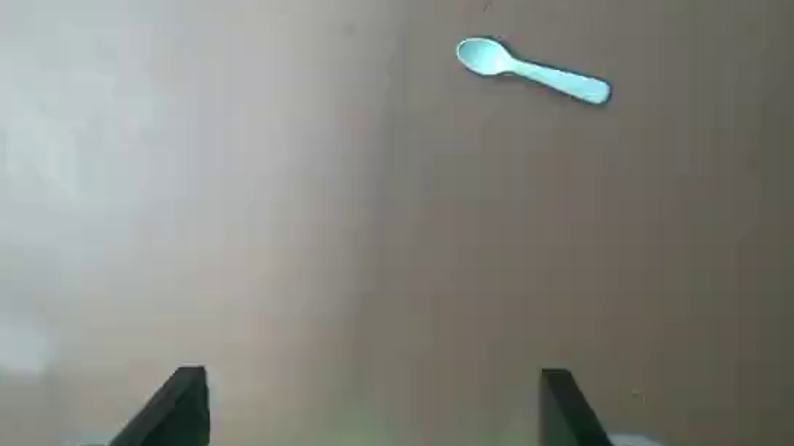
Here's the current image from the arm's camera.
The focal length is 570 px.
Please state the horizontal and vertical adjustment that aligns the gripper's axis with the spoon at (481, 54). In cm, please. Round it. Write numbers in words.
Eight centimetres to the right / thirteen centimetres up
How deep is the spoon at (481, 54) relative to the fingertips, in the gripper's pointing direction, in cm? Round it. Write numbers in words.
Forty-two centimetres
